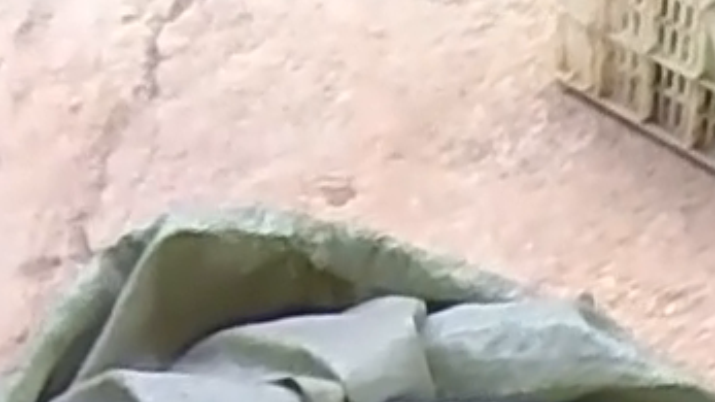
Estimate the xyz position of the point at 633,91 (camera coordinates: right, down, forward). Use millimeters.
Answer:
(301, -118, 1389)

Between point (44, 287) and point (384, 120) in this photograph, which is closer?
point (44, 287)

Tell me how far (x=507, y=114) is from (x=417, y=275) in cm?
49.8

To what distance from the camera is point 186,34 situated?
5.588 feet

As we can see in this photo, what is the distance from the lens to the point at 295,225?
1.002 m

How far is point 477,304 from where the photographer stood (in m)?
0.985

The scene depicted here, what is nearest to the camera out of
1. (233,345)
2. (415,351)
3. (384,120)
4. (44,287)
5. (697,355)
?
(415,351)

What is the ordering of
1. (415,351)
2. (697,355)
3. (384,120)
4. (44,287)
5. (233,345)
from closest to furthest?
(415,351) < (233,345) < (697,355) < (44,287) < (384,120)

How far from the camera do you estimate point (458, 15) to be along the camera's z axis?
1.627m

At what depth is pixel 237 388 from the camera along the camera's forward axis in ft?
2.798

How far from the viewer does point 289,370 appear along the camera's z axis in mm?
879

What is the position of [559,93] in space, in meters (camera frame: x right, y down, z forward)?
(0.231, -0.122, 1.467)

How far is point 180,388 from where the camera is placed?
859 millimetres

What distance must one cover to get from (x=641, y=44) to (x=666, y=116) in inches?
3.36

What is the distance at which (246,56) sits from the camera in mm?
1630

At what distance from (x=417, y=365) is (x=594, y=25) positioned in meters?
0.633

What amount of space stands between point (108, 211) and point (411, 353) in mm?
660

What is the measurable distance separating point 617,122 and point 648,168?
0.088 m

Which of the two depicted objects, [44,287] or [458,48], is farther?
[458,48]

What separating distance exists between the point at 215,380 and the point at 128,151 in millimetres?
704

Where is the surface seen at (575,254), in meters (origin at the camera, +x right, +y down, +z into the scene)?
(0.218, 0.054, 1.289)

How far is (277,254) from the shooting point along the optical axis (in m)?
1.014

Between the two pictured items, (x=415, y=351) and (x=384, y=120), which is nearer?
(x=415, y=351)
